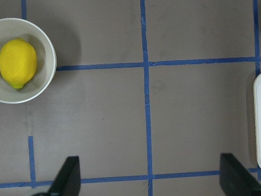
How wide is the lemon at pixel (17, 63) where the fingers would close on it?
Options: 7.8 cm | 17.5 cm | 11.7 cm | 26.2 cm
7.8 cm

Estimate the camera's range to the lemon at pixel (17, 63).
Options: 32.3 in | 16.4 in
16.4 in

